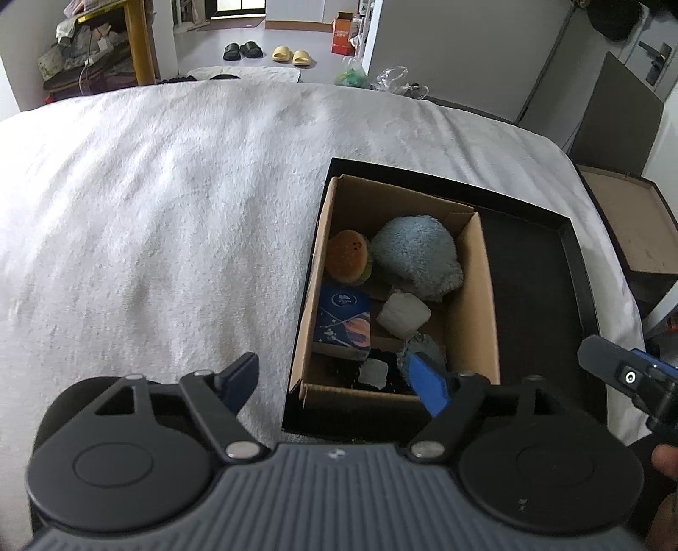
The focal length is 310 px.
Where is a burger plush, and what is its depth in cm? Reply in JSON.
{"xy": [348, 262], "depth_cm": 29.9}
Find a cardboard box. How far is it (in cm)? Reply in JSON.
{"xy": [479, 296], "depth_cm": 25.7}
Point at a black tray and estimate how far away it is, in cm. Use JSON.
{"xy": [568, 276], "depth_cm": 38.5}
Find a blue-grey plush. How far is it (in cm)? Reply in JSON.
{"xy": [418, 258], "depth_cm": 27.2}
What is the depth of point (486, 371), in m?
0.222
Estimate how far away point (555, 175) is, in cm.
51.7
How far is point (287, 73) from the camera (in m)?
1.400
